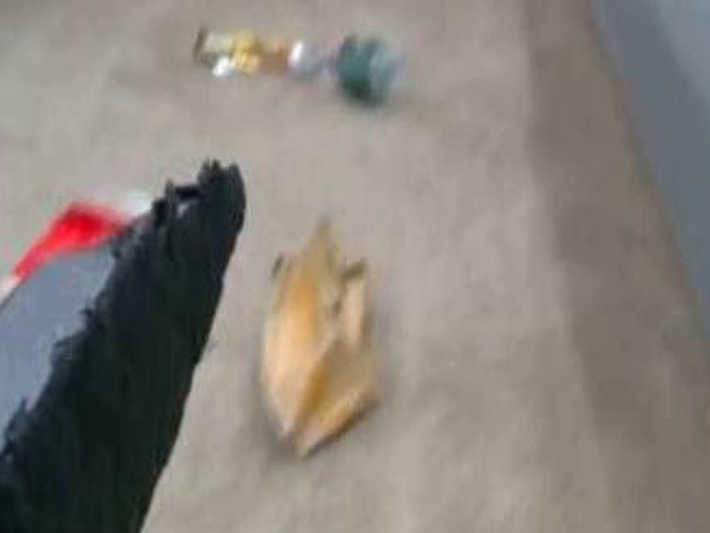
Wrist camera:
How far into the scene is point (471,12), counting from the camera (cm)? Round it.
143 cm or so.

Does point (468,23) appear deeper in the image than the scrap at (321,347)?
yep

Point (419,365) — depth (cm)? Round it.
Point (419,365) sits about 75 cm away.

